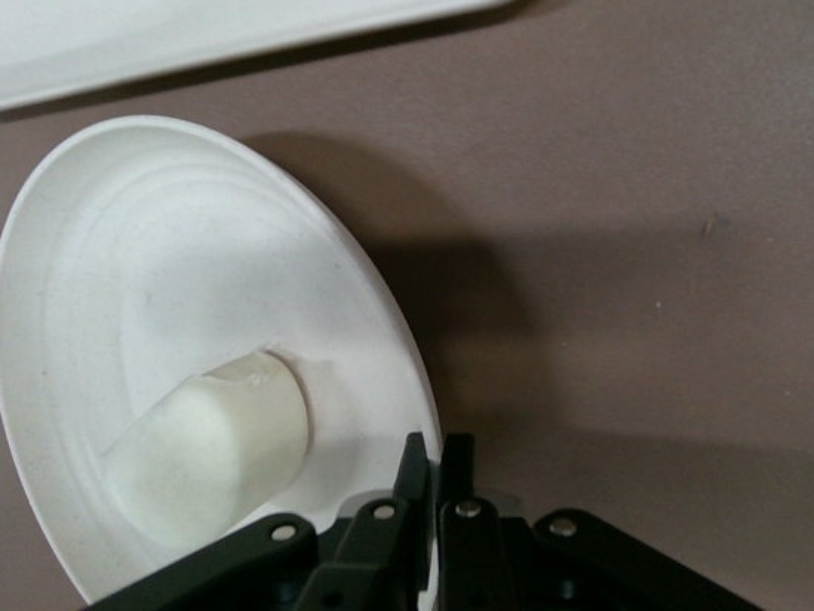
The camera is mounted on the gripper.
If this photo were rotated 180 degrees, which side would the bun be on, right or left?
Right.
Would nudging the camera rightward bring the bun closer to the middle of the view?
No.
